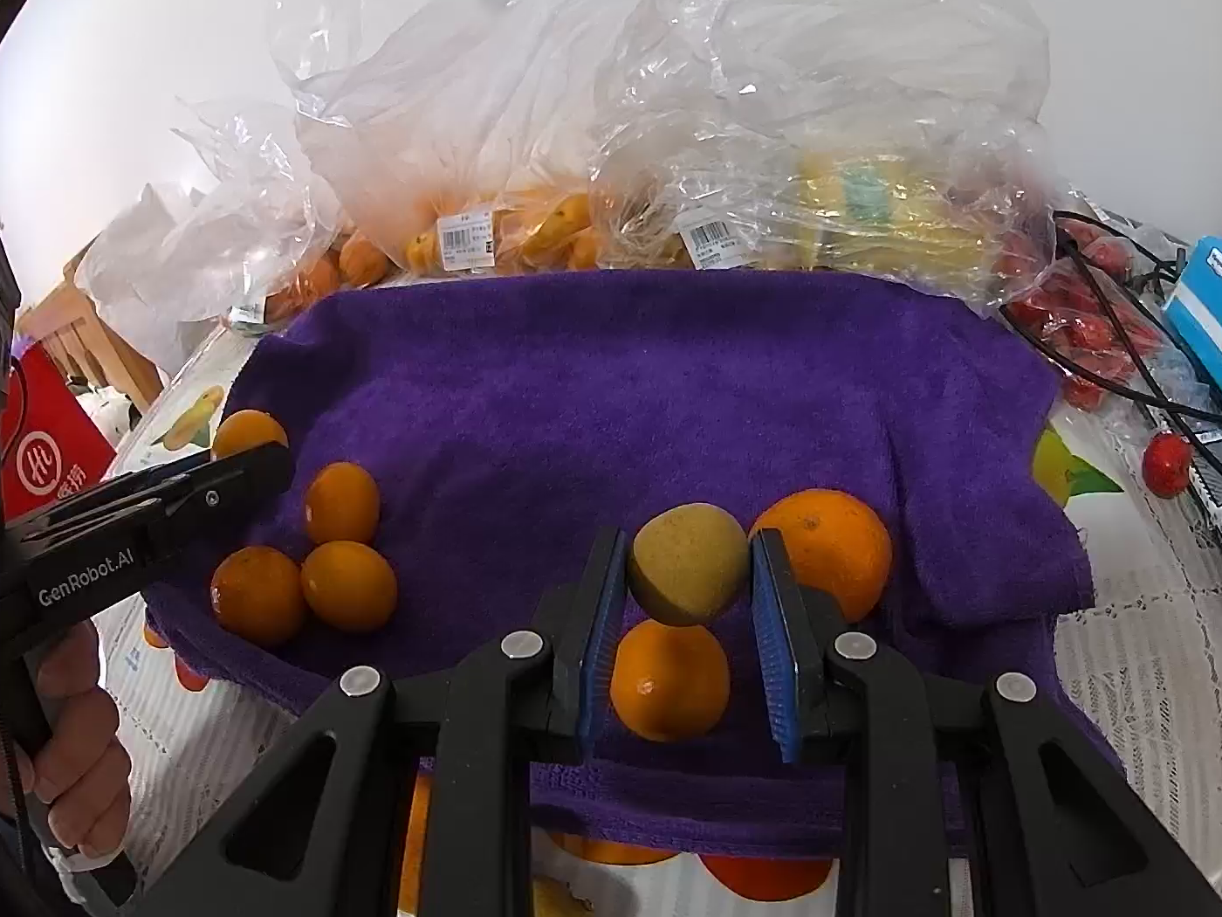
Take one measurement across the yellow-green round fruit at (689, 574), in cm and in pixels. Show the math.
True size ≈ 2.6 cm
Edge pixels: (689, 504), (689, 624)
Size in pixels = 624 − 504 = 120 px
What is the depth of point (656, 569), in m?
0.105
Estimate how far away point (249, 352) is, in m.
0.309
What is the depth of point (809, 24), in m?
0.142
